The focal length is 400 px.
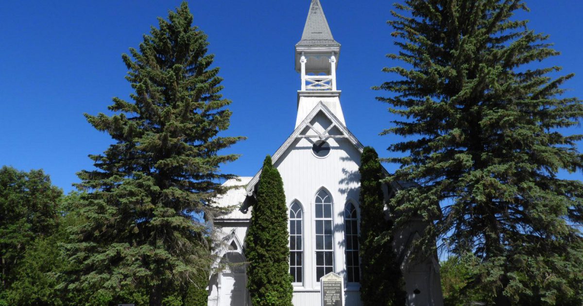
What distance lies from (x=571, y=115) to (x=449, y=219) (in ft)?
17.0

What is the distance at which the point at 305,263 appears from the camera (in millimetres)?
17359

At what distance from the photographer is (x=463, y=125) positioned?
46.2 feet

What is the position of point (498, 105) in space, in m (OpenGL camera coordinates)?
(7.30, 1.67, -14.03)

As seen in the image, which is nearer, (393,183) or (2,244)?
(393,183)

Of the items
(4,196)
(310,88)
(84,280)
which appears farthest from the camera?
(4,196)

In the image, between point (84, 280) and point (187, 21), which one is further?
point (187, 21)

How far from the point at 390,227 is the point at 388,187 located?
220 centimetres

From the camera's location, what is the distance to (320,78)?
2353 centimetres

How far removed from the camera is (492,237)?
12781mm

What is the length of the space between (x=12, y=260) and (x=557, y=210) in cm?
4316

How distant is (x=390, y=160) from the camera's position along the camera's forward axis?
15.8 meters

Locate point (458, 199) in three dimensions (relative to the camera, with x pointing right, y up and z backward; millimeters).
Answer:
(5635, -1567, -13414)

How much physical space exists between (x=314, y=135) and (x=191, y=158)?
22.0ft

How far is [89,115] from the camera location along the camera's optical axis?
14227mm

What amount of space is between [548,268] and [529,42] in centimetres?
778

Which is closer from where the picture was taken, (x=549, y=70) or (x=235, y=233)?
(x=549, y=70)

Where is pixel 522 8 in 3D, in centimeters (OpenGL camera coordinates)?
(884, 555, -1520)

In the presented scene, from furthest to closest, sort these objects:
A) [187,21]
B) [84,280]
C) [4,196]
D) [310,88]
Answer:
[4,196]
[310,88]
[187,21]
[84,280]

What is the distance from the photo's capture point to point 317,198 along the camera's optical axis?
18.4 meters

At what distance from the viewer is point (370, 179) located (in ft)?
56.5

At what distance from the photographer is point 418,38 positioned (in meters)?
15.6

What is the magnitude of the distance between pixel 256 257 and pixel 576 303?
1157 centimetres
